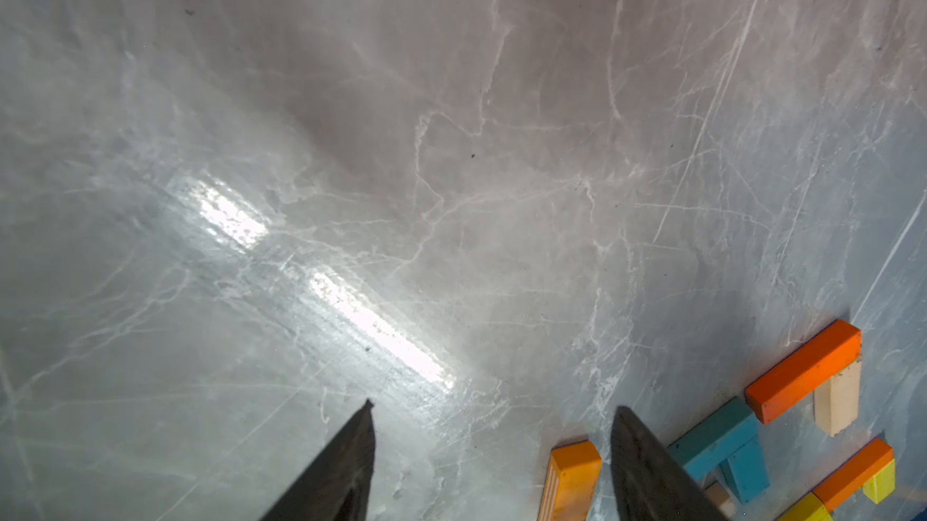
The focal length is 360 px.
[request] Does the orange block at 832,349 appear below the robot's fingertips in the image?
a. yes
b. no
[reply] b.
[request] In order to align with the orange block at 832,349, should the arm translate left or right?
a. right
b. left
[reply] a.
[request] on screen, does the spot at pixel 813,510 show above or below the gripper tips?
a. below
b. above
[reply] a.
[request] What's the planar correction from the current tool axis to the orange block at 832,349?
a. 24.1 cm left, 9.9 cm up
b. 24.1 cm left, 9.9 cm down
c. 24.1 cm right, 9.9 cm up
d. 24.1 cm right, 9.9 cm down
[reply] d.
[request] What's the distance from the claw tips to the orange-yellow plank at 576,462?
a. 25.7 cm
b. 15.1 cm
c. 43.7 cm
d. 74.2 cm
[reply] b.
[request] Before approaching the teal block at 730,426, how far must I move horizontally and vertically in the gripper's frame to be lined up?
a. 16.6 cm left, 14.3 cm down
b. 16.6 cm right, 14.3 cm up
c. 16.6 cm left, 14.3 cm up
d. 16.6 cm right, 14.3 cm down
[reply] d.
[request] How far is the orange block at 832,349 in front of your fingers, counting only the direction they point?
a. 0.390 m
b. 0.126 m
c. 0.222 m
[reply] b.
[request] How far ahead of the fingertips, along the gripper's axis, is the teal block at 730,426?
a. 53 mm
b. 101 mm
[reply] b.
